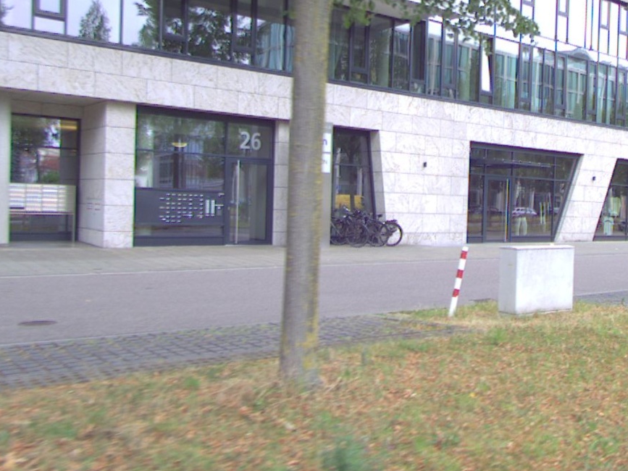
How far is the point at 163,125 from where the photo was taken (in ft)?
66.8

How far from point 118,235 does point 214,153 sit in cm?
687

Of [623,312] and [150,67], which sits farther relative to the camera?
[150,67]

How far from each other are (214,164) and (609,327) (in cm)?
1807

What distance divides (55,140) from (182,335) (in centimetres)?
1684

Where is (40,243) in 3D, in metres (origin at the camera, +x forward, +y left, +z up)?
(17.75, 6.33, -0.18)

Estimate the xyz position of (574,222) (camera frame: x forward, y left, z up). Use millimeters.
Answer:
(27026, -10131, 502)

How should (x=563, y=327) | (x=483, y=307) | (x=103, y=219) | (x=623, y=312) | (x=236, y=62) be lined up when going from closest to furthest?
(x=563, y=327)
(x=623, y=312)
(x=483, y=307)
(x=103, y=219)
(x=236, y=62)

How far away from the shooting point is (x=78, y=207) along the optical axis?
19.6 metres

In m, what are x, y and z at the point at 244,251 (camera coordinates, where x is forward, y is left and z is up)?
(17.42, 1.60, -0.36)

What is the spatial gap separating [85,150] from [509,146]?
14.2 meters

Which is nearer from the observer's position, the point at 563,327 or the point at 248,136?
the point at 563,327

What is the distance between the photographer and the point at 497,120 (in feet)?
80.3

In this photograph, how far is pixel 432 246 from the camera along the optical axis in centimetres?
2091

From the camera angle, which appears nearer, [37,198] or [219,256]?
[219,256]

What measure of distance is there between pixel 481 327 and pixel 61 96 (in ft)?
43.9

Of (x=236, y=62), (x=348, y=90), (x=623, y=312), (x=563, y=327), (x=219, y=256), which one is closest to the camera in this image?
(x=563, y=327)

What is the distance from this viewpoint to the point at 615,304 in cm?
985

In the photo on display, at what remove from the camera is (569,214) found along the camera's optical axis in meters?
26.8

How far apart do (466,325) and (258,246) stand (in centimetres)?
1141

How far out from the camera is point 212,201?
63.9 feet

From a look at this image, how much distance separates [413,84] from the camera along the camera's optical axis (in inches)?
925

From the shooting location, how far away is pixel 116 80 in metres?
17.6
